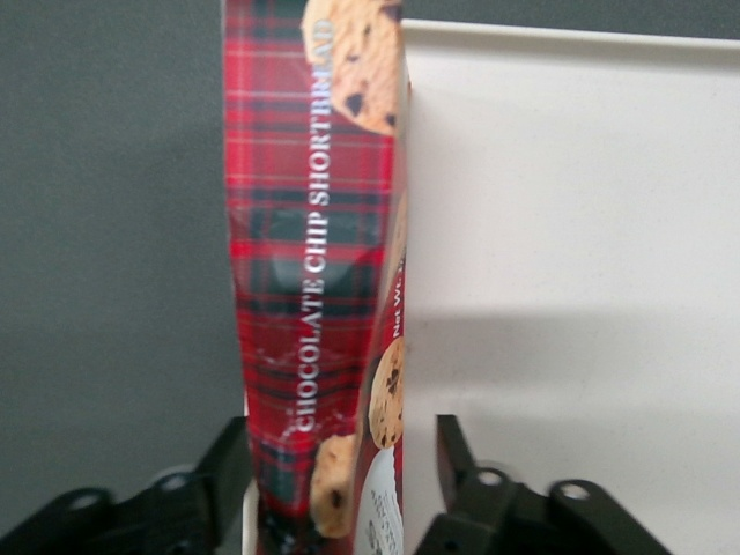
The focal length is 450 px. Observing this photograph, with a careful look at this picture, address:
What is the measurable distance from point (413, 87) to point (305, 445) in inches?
5.51

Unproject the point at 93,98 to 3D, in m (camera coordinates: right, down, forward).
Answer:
(-0.114, -0.075, 0.181)

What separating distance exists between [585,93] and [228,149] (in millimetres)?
149

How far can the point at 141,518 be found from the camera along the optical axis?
0.338 ft

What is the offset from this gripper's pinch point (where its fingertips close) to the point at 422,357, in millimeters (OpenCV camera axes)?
(34, -20, 33)

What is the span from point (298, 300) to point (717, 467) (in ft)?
0.705

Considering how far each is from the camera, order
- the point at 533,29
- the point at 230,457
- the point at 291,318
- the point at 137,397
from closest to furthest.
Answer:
the point at 291,318 < the point at 230,457 < the point at 533,29 < the point at 137,397

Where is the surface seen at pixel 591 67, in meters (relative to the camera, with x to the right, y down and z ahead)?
(0.086, -0.085, 0.175)

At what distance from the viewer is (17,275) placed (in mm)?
194

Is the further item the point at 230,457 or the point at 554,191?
the point at 554,191

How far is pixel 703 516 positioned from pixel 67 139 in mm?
325

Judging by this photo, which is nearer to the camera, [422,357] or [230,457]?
[230,457]

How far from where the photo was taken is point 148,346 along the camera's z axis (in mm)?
198

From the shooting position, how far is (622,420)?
0.200 meters

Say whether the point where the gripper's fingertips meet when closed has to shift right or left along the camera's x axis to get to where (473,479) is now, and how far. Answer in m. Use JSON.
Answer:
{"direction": "right", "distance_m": 0.037}

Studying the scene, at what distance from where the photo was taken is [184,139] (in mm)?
183

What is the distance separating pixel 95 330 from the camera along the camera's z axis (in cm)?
19.7

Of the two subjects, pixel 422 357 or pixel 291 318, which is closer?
pixel 291 318

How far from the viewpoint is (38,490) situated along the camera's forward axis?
210 millimetres

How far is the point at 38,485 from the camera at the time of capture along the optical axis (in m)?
0.210

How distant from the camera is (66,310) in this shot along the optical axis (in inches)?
7.72

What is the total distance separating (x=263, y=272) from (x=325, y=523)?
70 millimetres

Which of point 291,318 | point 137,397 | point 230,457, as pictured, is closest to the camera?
point 291,318

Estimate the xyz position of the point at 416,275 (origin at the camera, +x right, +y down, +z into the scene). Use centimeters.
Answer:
(1.8, -0.3, 19.1)

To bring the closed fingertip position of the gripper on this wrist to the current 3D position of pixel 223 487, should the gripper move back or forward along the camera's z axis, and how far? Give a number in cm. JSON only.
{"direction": "back", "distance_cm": 3.9}

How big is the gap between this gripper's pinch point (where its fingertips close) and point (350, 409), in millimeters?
53

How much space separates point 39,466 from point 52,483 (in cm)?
1.0
